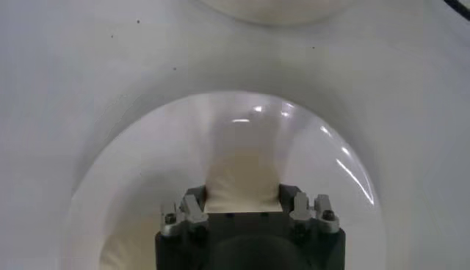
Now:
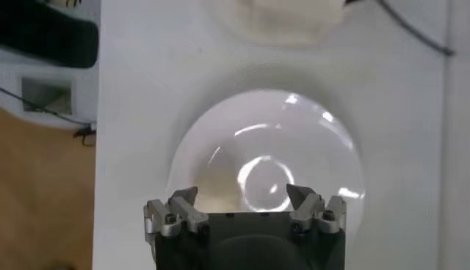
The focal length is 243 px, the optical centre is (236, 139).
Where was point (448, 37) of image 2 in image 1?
out of view
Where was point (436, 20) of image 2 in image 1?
out of view
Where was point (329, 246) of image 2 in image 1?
on the gripper
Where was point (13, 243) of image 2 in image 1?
out of view
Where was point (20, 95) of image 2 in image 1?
out of view
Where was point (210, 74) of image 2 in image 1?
[150, 64]
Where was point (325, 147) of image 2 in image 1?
[323, 181]
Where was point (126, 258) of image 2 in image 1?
out of view
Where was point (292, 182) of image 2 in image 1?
hidden
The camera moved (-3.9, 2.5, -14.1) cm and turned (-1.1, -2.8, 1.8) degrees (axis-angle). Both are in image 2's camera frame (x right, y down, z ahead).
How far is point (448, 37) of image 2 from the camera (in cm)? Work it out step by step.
Same point in image 1: out of view, so can't triangulate
Depth by eye ~ 43.2 cm
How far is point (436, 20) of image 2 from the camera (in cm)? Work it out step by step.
Same point in image 1: out of view, so can't triangulate
Depth by eye ~ 43.1 cm
